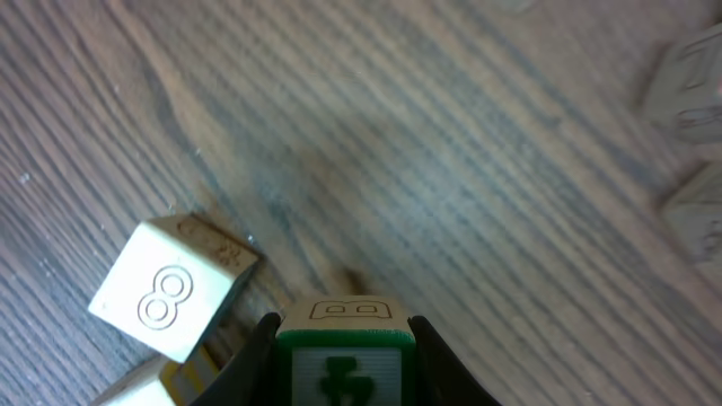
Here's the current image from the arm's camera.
Between the spot at pixel column 253, row 377 and the spot at pixel column 546, row 45, the one closer to the camera is the spot at pixel column 253, row 377.
The spot at pixel column 496, row 131 sits 13.7 centimetres from the camera.
The depth at the spot at pixel column 300, row 90 is 13.1 centimetres.
The estimated depth of the spot at pixel column 18, row 256 from the camera is 12.5 centimetres.
From the viewpoint of this photo, the spot at pixel column 650, row 190 is 14.2 centimetres away.
The spot at pixel column 505, row 300 and the spot at pixel column 253, row 377 are 10.6 centimetres apart.
